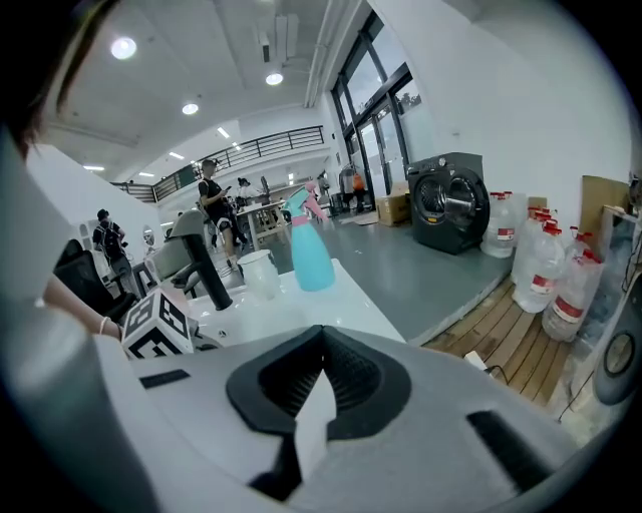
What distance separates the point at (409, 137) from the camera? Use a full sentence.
From the lens, the point at (409, 137) is about 2.15 m away.
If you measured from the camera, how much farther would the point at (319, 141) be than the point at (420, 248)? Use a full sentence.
Seen from the camera, the point at (319, 141) lies further off than the point at (420, 248) by about 3.75 m.
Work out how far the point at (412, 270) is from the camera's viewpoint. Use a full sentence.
By my estimate, the point at (412, 270) is 1.12 m from the camera.
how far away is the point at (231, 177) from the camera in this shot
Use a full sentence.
The point at (231, 177) has a depth from the camera of 4.87 m.
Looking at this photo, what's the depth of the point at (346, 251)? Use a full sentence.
The estimated depth of the point at (346, 251) from the camera is 1.79 m.
